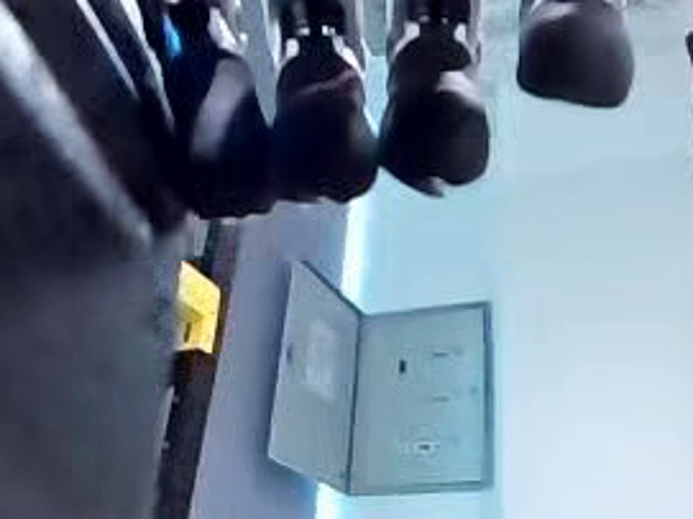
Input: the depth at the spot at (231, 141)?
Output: 8.3 cm.
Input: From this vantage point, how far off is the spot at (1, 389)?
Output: 5.0 cm.
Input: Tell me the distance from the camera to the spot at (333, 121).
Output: 11.1 cm.
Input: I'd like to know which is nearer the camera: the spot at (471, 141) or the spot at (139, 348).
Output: The spot at (139, 348).
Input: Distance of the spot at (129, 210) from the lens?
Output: 6.4 cm.
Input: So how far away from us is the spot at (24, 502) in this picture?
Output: 5.0 cm.
